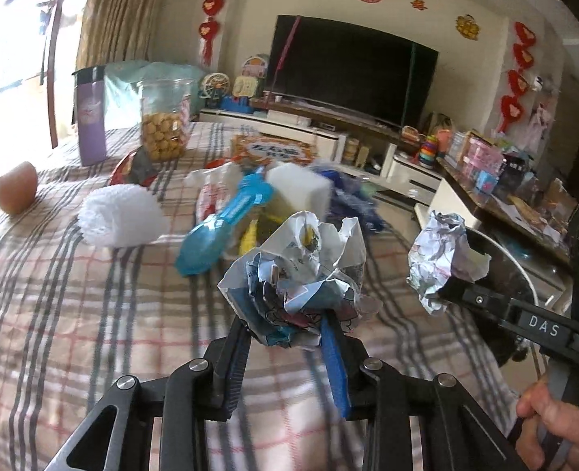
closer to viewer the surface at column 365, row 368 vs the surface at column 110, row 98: The surface at column 365, row 368
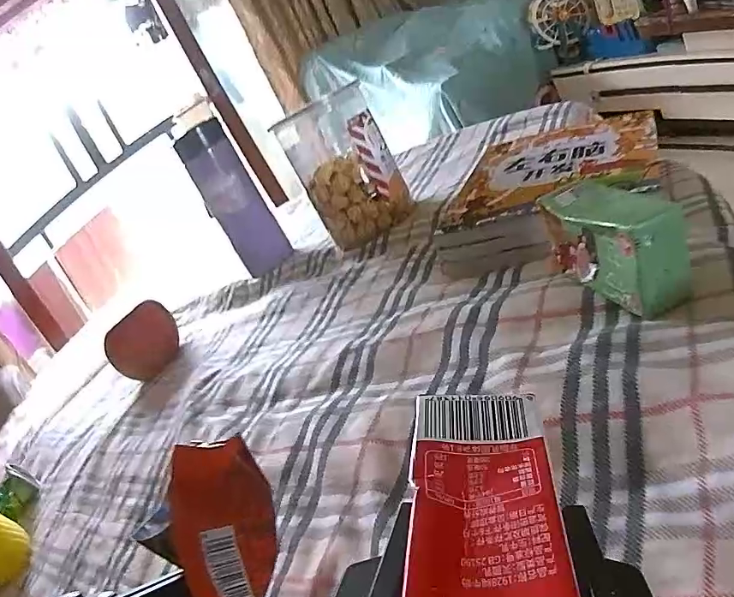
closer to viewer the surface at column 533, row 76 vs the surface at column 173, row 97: The surface at column 533, row 76
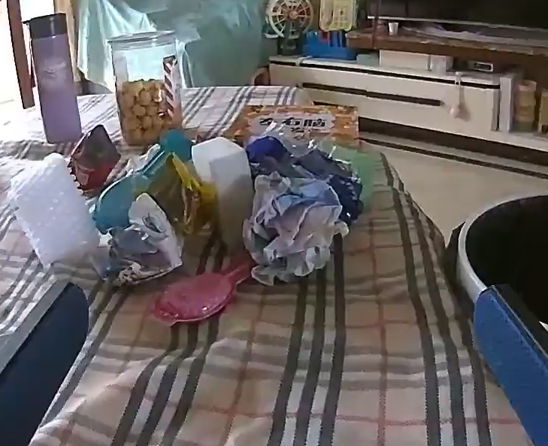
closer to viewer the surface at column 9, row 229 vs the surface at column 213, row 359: The surface at column 213, row 359
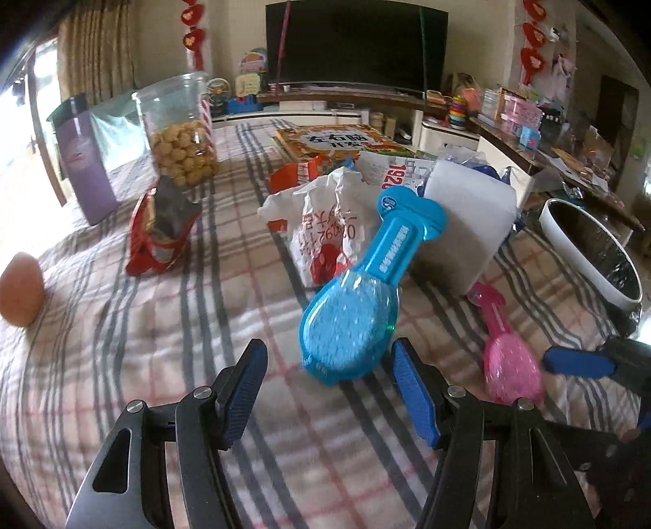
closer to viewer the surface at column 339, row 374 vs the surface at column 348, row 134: The surface at column 339, row 374
